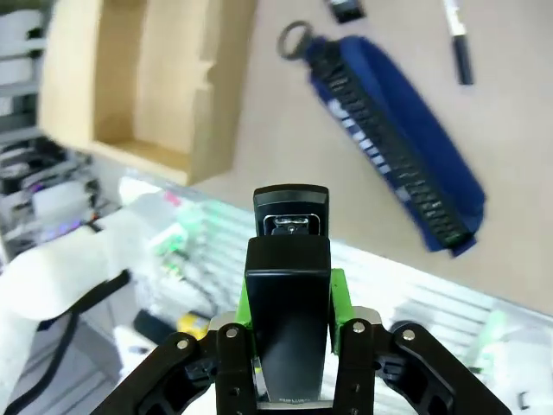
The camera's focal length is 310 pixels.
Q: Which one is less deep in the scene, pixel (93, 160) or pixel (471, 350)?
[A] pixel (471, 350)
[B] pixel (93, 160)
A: [A] pixel (471, 350)
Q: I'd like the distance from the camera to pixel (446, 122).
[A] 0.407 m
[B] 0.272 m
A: [B] 0.272 m
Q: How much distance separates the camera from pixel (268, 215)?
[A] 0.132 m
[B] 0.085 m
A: [A] 0.132 m
